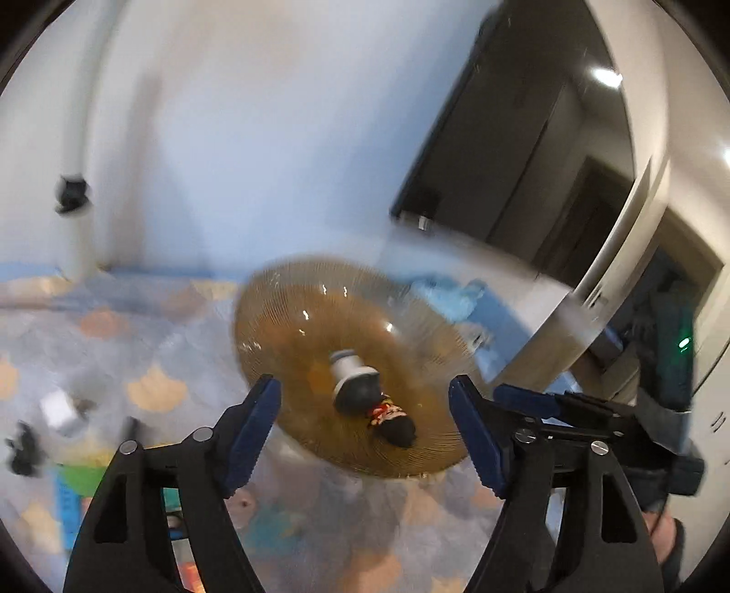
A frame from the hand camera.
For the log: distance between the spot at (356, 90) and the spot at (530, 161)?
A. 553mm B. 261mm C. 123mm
B
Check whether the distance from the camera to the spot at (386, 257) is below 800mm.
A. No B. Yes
B
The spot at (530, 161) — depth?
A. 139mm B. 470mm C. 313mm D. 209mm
C
